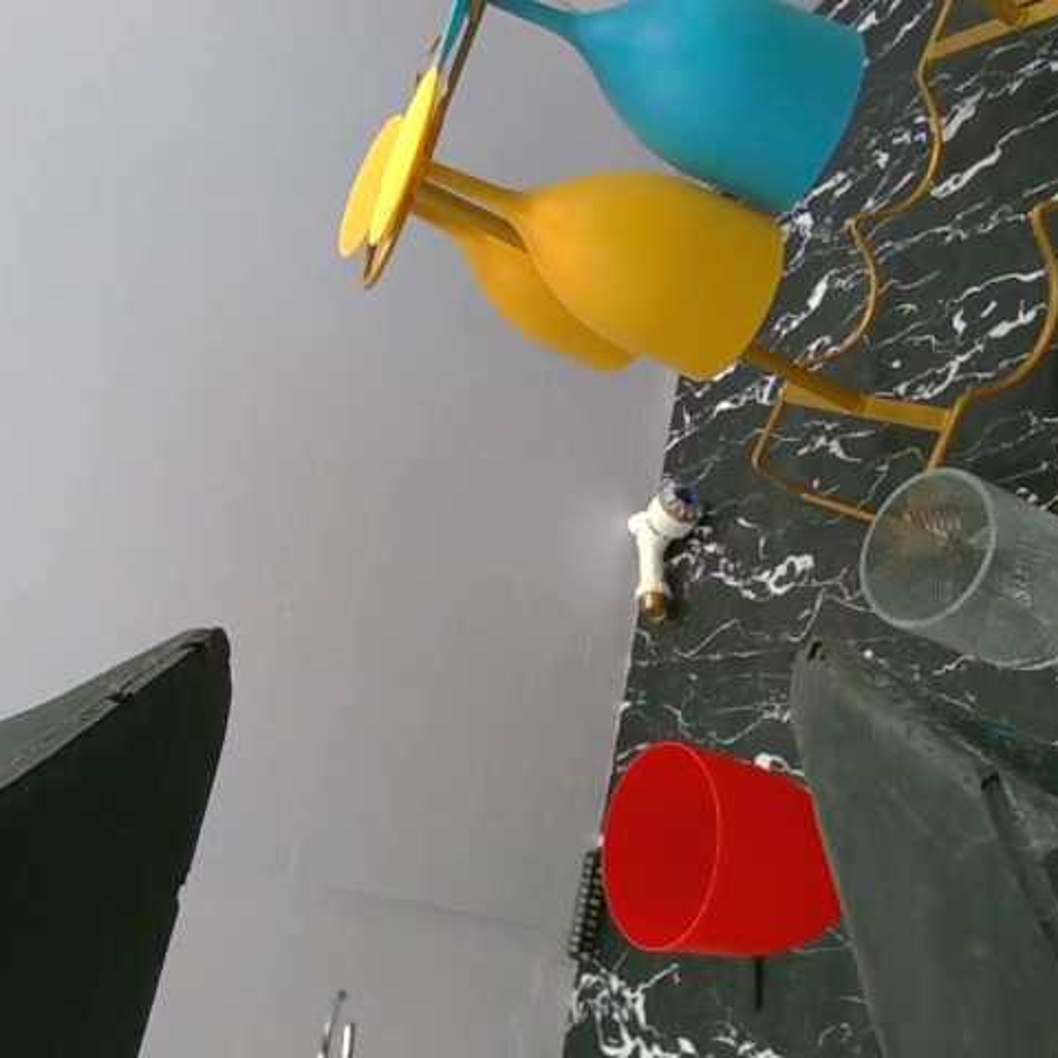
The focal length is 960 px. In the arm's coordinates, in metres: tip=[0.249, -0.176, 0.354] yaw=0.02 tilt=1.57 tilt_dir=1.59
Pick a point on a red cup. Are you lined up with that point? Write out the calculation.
Red cup: pixel (730, 871)
Where the gripper would land if lowered vertically: right of the image
Offset right in the image ~ -0.158 m
Offset up in the image ~ 0.050 m
Image right, in the arm's axes = (cos(yaw), sin(yaw)) = (cos(0.02), sin(0.02)) = (1.000, 0.020)
Image up, in the arm's axes = (-sin(yaw), cos(yaw)) = (-0.020, 1.000)
Move = offset right * image right + offset up * image up = -0.158 * (1.000, 0.020) + 0.050 * (-0.020, 1.000) = (-0.159, 0.047) m
Goal = tip + move = (0.249, -0.176) + (-0.159, 0.047) = (0.090, -0.129) m
Distance to move = sqrt((-0.159)**2 + 0.047**2) = 0.166 m
Lined up (within 0.02 m)? 0.166 >= 0.02, so no
